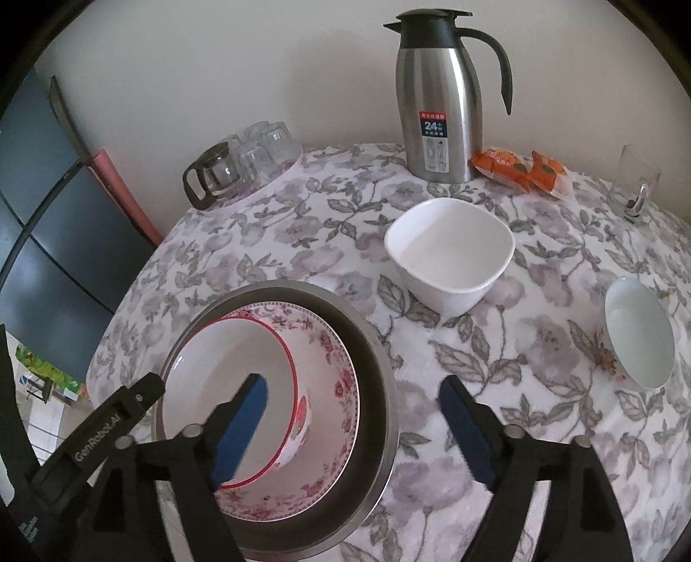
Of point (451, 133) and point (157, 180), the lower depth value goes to point (451, 133).
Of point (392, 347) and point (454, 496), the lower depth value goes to point (454, 496).
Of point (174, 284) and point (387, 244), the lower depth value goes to point (387, 244).
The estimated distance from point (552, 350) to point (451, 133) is 29.5 cm.
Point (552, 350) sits 19.5 cm from the camera.
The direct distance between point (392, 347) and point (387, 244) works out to 9.3 cm.
